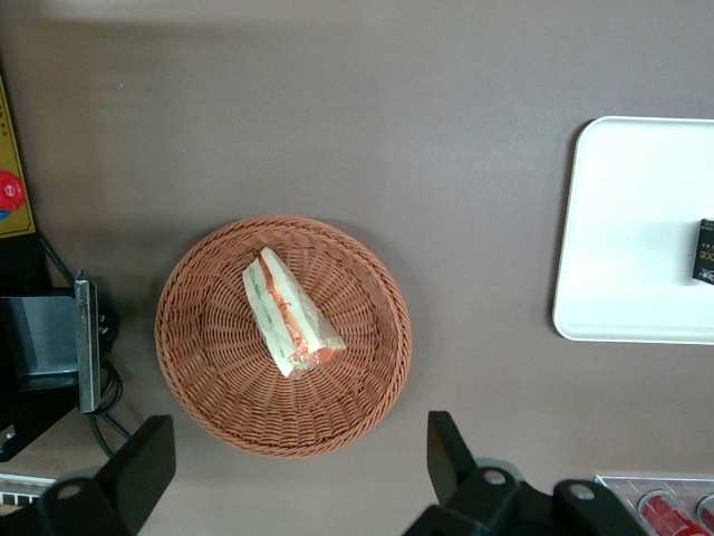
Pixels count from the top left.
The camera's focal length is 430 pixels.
[request] What is the range offset of the spot at (49, 204) behind the sandwich at (290, 314) (centimeters)? Number only.
[reply] 7.1
[request] What is the range offset of the spot at (29, 452) behind the cream tray at (625, 223) (centimeters)? Number only.
[reply] 8.2
[request] what's the real distance the spot at (29, 452) to the round reddish-brown basket at (212, 380)
(in centimeters) Number only.
[reply] 29.5
[request] What's the length of the vector from the cream tray at (625, 223) to the sandwich at (290, 314) (centimeters)? Number only.
[reply] 40.4
[request] Estimate the true distance between the spot at (219, 125) and the spot at (49, 204). (in centimeters) Number only.
[reply] 22.8
[request] how far is it the spot at (460, 271) to the spot at (241, 326)
(in centimeters) Number only.
[reply] 27.4
[request] What's the depth of the spot at (102, 389) in this frame (centimeters)? Number only.
[reply] 55.1
